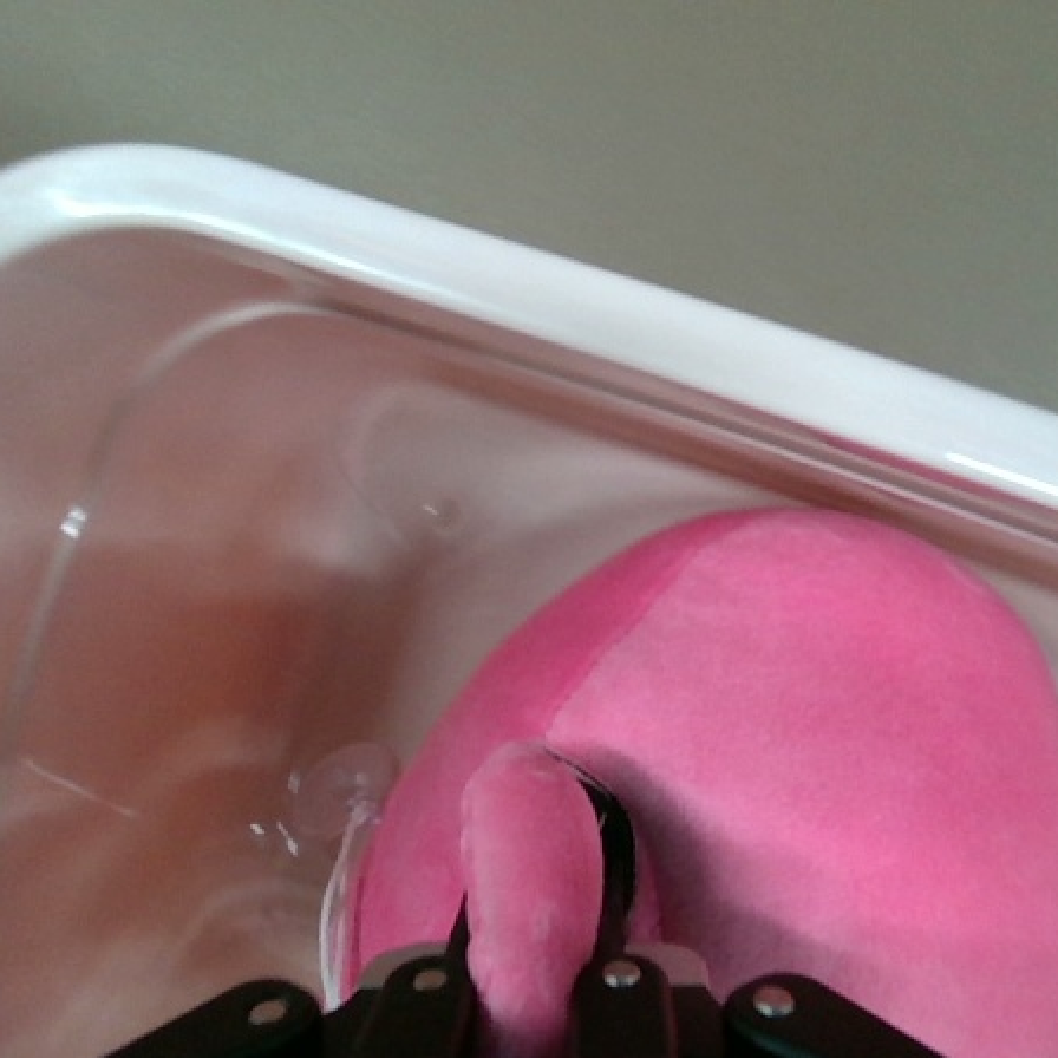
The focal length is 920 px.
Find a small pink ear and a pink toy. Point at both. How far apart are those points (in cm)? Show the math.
Small pink ear: pixel (532, 848), depth ~ 12.3 cm
Pink toy: pixel (820, 719), depth ~ 18.0 cm
Gap in the image plane ~ 5.3 cm
Depth gap = 18.0 - 12.3 = 5.7 cm
Distance = sqrt(gap in the image plane**2 + depth gap**2) = sqrt(5.3**2 + 5.7**2) = 7.8 cm
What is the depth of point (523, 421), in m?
0.26
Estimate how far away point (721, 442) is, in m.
0.25
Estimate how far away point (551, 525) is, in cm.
27.0
